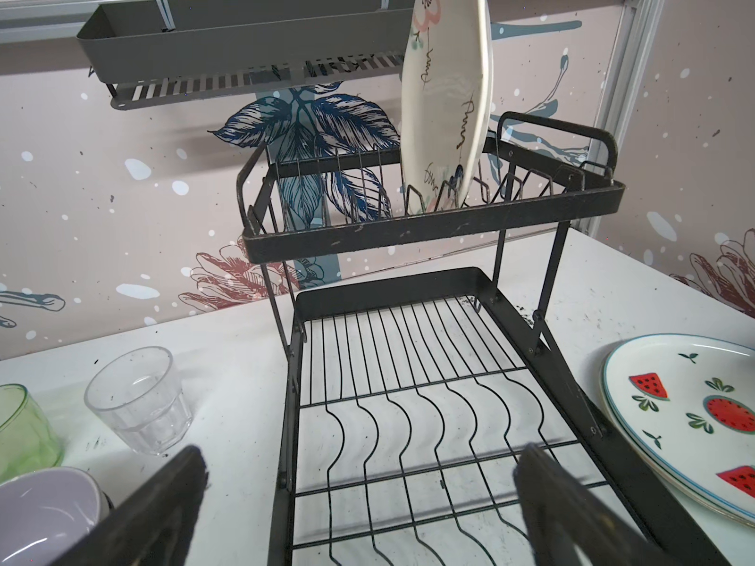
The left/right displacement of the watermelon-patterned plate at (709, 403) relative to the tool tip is 366 millimetres to the right.
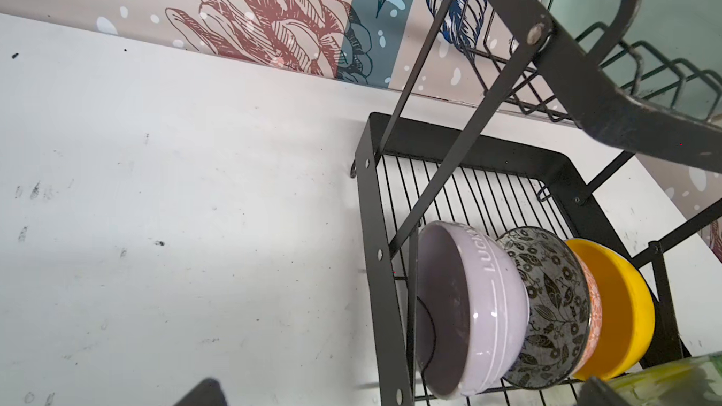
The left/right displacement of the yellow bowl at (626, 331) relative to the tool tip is 175 millimetres to the right.
